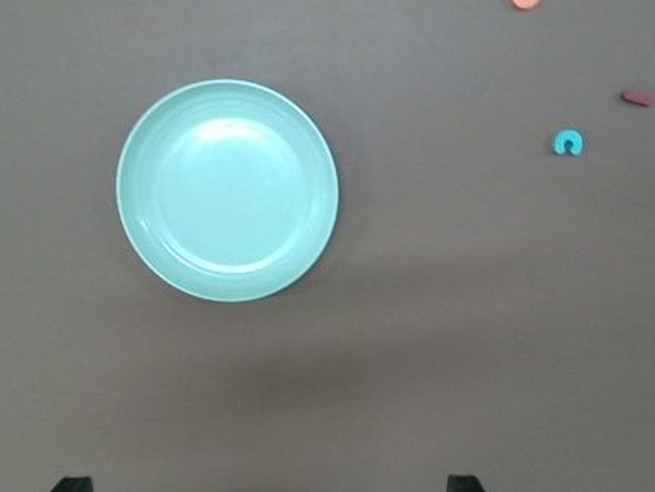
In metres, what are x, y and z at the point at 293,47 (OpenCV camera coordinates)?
(-0.030, -0.176, 0.533)

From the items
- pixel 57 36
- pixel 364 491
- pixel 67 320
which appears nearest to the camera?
pixel 57 36

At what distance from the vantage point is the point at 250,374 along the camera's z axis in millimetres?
584

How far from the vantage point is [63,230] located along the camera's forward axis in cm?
55.6

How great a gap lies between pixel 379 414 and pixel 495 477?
0.139 metres

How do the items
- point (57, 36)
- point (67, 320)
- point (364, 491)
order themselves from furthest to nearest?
point (364, 491), point (67, 320), point (57, 36)

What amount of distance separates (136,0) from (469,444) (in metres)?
0.526

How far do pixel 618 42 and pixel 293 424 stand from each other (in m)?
0.467

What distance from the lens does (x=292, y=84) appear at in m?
0.538

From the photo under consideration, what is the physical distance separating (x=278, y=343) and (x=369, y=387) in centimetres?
10.1

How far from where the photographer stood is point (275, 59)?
534 millimetres

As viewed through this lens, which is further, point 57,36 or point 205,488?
point 205,488

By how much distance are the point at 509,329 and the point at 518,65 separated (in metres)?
0.245

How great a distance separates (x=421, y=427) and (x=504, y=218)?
0.223m

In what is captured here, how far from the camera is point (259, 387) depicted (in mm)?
587

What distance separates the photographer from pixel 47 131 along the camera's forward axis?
0.540 m

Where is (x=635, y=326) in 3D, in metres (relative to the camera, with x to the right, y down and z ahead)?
(0.300, 0.078, 0.584)

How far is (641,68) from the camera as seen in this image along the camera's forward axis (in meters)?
0.542

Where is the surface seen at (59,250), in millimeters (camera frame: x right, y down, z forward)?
(-255, 5, 559)

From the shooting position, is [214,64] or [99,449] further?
[99,449]

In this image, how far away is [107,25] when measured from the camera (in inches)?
20.68

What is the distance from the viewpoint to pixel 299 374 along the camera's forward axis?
585 mm

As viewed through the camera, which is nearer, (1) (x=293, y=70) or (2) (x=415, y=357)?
(1) (x=293, y=70)
